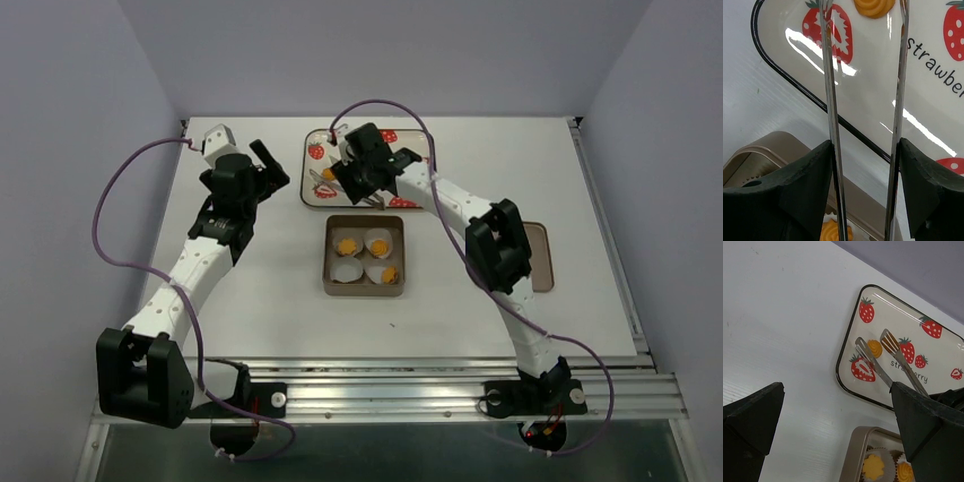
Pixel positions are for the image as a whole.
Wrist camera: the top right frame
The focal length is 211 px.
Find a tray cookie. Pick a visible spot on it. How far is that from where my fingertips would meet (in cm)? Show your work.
Where the fingertips would meet: pixel (866, 143), depth ≈ 14.9 cm
Tray cookie: pixel (872, 0), depth ≈ 18.9 cm
Forward = object depth − fingertip depth = 18.9 − 14.9 = 4.0 cm
Right of the fingertips ≈ 0.4 cm
Down from the fingertips ≈ -12.4 cm
Total distance = √(forward² + right² + down²) = √(4.0² + 0.4² + (-12.4)²) = 13.0 cm
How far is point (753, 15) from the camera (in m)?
0.19
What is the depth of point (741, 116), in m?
0.21
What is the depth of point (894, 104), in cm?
21.4
